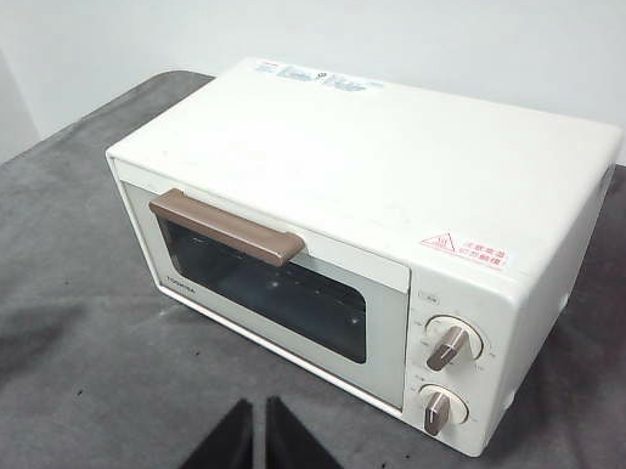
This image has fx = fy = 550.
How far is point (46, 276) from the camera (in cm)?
69.2
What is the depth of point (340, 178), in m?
0.40
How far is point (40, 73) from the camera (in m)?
1.38
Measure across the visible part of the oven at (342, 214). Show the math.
Actual size ≈ 26.8 cm
Edges: (271, 350), (410, 88)
Size in the image = √((410 - 271)² + (350 - 88)²) = 297 px
